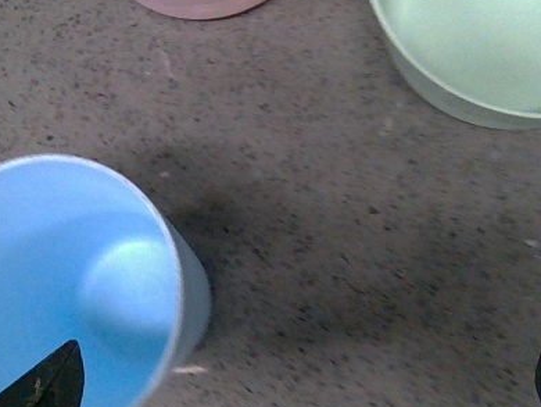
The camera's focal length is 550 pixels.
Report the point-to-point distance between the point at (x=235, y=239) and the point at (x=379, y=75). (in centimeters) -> 8.7 cm or so.
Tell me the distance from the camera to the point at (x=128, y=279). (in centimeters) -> Somewhere near 21.7 cm.
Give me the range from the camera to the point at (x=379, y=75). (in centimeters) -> It's about 22.5 cm away.
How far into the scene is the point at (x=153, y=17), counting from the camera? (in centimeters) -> That's 24.1 cm.
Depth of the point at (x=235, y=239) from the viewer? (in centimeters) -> It's about 21.8 cm away.
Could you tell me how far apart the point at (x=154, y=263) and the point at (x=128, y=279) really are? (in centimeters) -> I get 1.3 cm.
